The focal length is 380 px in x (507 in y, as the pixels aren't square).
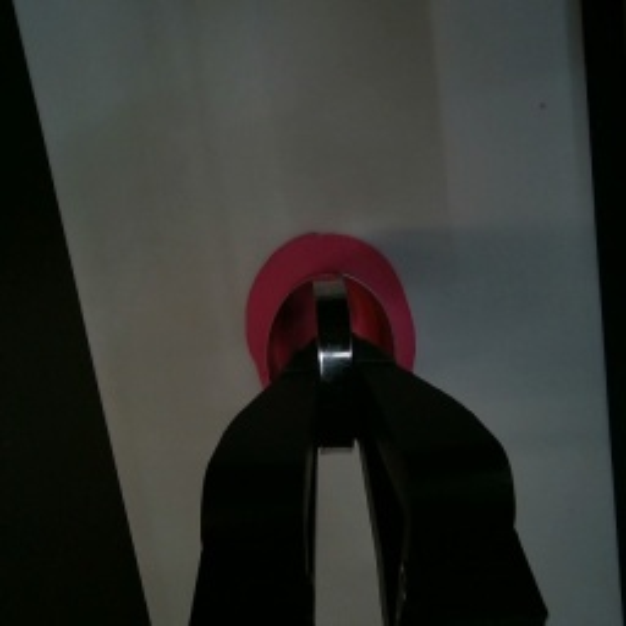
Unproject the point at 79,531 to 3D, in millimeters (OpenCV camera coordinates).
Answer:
(-132, 93, 214)

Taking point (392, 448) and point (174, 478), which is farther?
point (174, 478)

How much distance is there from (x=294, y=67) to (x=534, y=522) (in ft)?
0.757

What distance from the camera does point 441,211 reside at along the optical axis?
19.7cm

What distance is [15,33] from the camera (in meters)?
0.180

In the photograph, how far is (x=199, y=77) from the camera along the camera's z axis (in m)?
0.185

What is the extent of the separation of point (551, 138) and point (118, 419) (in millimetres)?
253

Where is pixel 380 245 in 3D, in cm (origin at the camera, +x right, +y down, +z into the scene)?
(3.5, -2.6, 19.8)

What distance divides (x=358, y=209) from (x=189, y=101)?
0.303 ft

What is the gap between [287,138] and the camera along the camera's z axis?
0.190m

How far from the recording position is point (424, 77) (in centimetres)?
18.8

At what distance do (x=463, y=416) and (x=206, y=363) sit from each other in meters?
0.149

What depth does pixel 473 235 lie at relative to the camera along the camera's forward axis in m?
0.199

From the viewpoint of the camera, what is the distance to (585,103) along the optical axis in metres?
0.192

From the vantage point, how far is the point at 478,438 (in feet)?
0.251

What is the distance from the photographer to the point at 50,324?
198 millimetres

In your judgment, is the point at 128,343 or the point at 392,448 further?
the point at 128,343

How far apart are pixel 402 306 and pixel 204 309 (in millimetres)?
103

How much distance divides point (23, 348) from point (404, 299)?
20.1 centimetres

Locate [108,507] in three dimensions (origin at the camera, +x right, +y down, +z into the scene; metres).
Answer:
(-0.114, 0.082, 0.213)

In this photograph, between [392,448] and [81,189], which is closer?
[392,448]
